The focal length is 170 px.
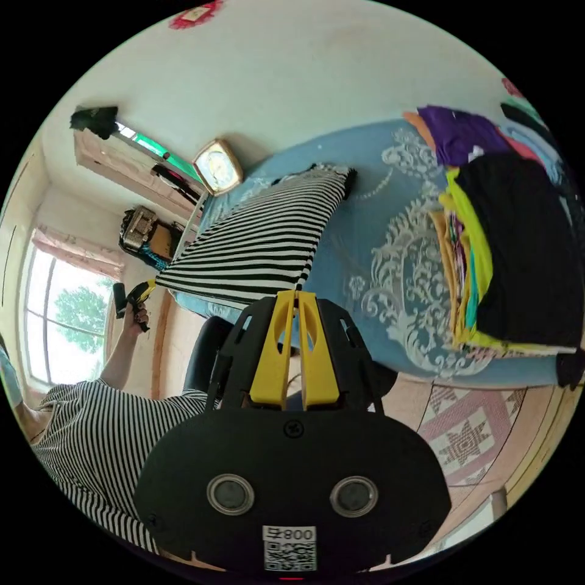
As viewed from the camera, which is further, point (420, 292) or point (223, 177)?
point (223, 177)

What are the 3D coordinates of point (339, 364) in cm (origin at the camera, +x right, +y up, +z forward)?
(2.1, -3.0, 7.1)

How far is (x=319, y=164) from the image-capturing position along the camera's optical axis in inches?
30.06

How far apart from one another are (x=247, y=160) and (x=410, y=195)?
4.365 feet

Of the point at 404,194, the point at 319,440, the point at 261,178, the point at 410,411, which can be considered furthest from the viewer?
the point at 261,178

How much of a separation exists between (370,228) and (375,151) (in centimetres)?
48.0

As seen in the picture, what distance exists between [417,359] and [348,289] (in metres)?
0.291

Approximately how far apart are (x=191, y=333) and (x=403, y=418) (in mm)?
3233

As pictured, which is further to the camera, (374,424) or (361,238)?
(361,238)

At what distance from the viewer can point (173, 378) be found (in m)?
2.879

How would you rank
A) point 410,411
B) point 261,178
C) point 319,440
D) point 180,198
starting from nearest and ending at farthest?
point 319,440
point 410,411
point 261,178
point 180,198

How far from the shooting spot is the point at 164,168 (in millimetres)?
1100

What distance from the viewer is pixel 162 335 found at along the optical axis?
11.106 feet

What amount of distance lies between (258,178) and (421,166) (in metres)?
1.056

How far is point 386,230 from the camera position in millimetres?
494

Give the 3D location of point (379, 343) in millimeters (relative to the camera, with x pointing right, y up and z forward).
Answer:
(236, -129, 420)

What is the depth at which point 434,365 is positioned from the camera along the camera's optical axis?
328mm

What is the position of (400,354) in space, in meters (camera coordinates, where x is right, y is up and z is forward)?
(0.284, -0.155, 0.385)

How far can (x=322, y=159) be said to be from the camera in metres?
0.760

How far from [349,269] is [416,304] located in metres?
0.238

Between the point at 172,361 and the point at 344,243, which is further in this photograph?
the point at 172,361

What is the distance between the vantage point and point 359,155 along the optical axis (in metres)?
0.632

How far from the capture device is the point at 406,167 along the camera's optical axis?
0.487 meters
